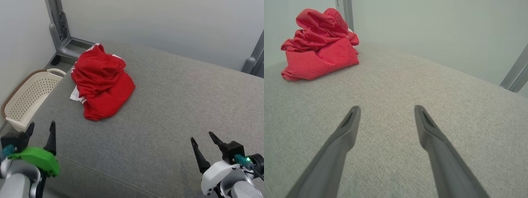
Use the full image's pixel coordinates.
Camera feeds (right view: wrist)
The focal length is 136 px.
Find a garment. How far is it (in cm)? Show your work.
Position in the image: (322, 52)
Edges: (281, 45), (359, 43)
Size in pixels = sqrt((359 - 281)**2 + (45 - 43)**2) = 78 px
Physical size ~ 19.5 cm
Depth = focal length * physical size / size in pixels = 136 * 19.5 / 78 = 34.0 cm
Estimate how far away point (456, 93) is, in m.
0.29
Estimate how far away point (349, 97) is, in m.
0.27
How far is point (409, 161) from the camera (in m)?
0.18
